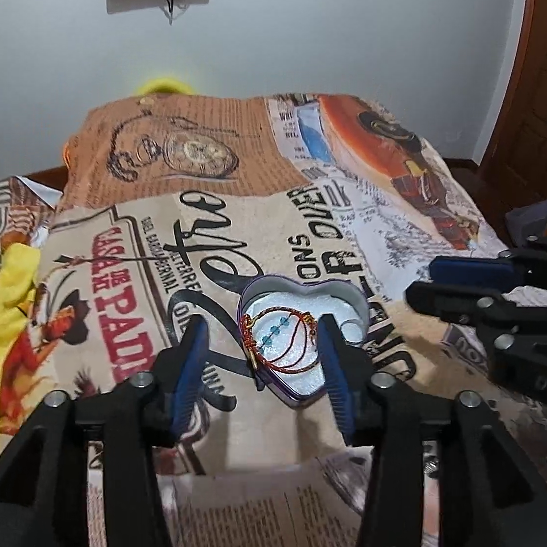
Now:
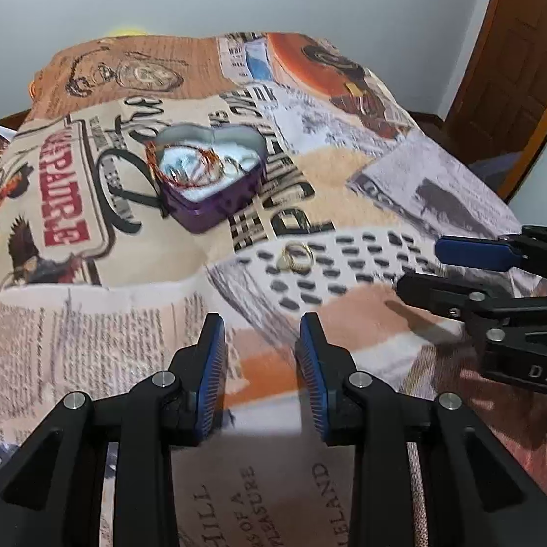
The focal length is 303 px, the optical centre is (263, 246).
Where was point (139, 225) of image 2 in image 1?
[232, 399]
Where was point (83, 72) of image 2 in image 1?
[125, 146]
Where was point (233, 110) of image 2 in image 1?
[313, 229]
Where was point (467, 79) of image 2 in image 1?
[501, 121]
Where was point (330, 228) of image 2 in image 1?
hidden
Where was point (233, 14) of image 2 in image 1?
[272, 63]
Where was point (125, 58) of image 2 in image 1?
[171, 128]
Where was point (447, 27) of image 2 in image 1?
[481, 67]
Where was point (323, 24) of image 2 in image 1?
[362, 72]
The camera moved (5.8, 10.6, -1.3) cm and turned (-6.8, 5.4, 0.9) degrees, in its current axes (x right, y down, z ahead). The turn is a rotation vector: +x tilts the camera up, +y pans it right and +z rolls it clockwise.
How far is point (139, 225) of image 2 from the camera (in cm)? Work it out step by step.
Match in image 1: (232, 399)
Lens distortion: too large to triangulate
Depth ≈ 22.4 cm
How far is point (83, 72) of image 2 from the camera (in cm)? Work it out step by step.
Match in image 1: (125, 146)
Lens distortion: too large to triangulate
Depth ≈ 40.8 cm
